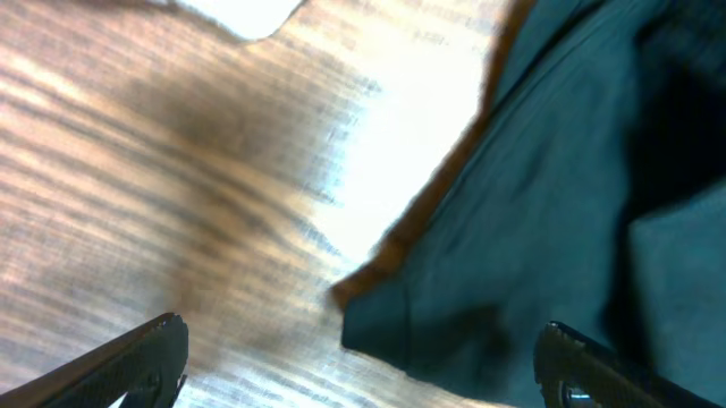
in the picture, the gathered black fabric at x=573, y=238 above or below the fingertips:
above
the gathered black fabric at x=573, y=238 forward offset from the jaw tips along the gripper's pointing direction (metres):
0.04
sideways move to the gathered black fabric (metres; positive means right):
0.07
